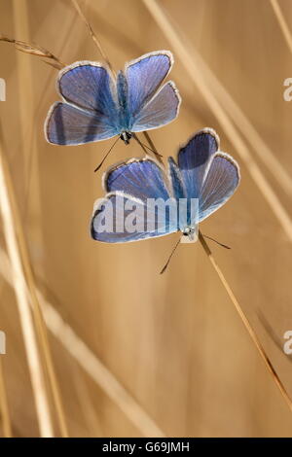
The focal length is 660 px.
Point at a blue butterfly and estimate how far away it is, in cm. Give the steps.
Location: (176, 187)
Endpoints: (91, 226), (235, 161)
Size in the image = sqrt((235 - 91)**2 + (226 - 161)**2) = 158 px
Real size ~ 2.7 cm
Distance from the camera = focal length * real size / size in the image = 660 * 2.7 / 158 = 11.3 cm
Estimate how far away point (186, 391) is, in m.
0.14
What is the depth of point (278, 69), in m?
0.13
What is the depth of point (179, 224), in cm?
11.3
